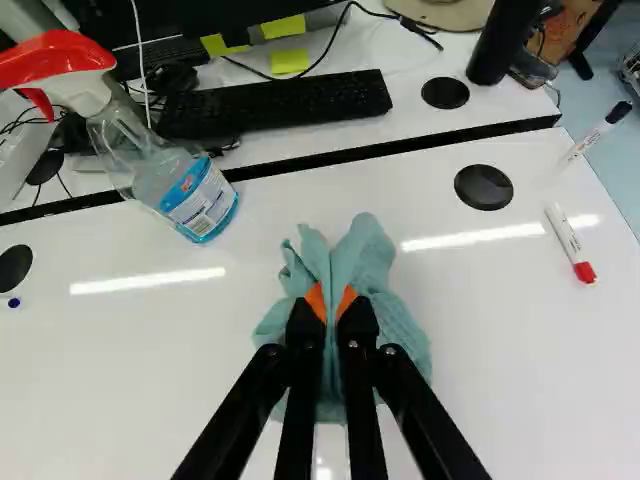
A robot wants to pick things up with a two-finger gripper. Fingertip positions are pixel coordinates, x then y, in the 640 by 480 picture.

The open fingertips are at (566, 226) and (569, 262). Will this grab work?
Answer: No

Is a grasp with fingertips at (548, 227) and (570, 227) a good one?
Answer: Yes

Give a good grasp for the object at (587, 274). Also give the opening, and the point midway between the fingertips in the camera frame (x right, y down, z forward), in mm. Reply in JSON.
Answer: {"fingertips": [[548, 246], [586, 240]], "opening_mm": 59, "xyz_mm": [348, -7, 341]}

